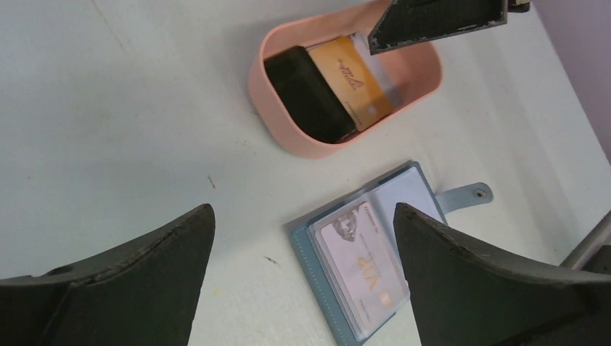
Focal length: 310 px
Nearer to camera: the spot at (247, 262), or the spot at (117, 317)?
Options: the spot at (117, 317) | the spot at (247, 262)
the spot at (117, 317)

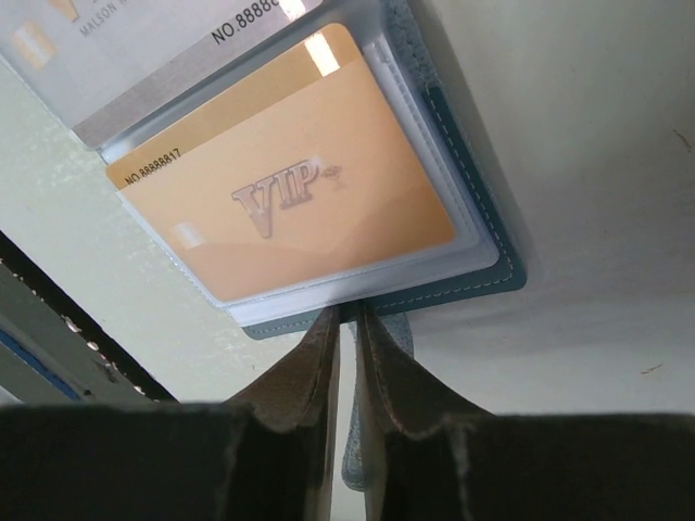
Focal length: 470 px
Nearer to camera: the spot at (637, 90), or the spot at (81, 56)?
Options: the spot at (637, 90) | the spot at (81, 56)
the spot at (637, 90)

